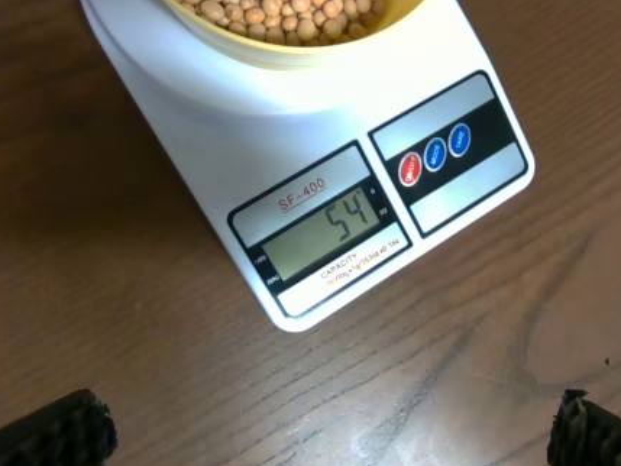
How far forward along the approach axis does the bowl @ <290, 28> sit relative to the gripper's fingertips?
13cm
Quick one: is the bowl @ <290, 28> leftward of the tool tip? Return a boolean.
True
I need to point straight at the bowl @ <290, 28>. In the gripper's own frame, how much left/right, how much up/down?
Left: 2cm; up: 7cm
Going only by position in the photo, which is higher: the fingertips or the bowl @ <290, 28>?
The bowl @ <290, 28>
